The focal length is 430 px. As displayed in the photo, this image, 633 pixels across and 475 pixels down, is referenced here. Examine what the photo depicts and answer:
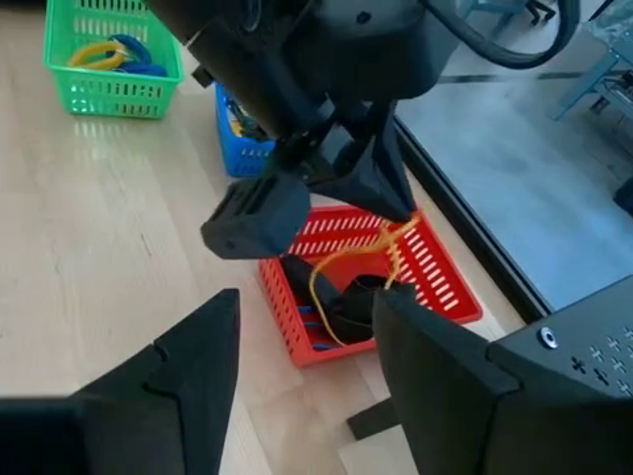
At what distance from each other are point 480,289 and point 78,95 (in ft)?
1.360

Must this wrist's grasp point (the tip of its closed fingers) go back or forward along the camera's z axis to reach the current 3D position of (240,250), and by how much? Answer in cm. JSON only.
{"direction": "forward", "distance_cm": 8.0}

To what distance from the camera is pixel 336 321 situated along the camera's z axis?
1.052ft

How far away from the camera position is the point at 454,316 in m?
0.350

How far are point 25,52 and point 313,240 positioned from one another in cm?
34.3

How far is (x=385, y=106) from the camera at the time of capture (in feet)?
0.763

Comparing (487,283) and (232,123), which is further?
(487,283)

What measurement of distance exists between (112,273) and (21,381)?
0.090 meters

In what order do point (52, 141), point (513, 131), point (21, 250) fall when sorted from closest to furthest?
point (21, 250)
point (52, 141)
point (513, 131)

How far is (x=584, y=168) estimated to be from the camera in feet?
8.521

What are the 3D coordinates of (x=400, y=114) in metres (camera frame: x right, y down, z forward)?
(0.422, -0.636, 2.254)

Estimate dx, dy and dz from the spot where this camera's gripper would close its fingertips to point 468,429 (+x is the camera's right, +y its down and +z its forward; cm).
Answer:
(2.4, 1.2, -4.1)

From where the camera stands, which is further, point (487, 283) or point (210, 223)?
point (487, 283)

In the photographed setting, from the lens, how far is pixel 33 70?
38.5 cm

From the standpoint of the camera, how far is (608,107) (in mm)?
3088

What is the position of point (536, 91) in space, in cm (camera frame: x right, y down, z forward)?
(147.1, -98.7, 304.3)

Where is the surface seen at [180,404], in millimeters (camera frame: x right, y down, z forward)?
(-18, 22, 56)

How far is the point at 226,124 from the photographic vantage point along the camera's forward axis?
1.191 ft

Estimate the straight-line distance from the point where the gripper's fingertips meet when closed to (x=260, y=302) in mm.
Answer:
231

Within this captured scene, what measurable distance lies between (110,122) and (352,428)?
1.101 feet

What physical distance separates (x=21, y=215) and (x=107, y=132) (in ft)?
0.377

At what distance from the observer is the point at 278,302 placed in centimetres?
31.0

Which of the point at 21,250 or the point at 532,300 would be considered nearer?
the point at 21,250

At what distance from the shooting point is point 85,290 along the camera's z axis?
28.5 cm

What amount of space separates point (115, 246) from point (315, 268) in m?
0.157

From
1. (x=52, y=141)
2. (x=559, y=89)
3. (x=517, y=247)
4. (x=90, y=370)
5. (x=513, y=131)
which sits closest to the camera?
(x=90, y=370)

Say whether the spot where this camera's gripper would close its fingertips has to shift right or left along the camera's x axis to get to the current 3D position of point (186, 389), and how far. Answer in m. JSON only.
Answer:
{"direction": "left", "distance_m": 0.017}
